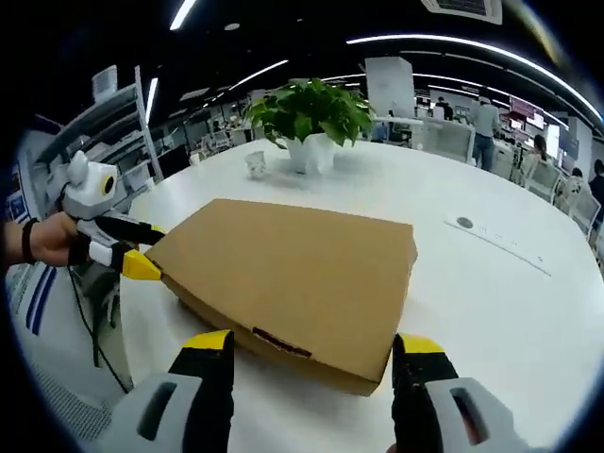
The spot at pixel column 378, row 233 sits 17 centimeters from the camera.
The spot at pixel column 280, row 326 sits 11 centimeters from the camera.
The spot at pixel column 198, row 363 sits 7 centimeters from the camera.
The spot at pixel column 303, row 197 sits 46 centimeters from the camera.
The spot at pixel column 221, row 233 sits 20 centimeters from the camera.
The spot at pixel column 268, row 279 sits 14 centimeters from the camera.
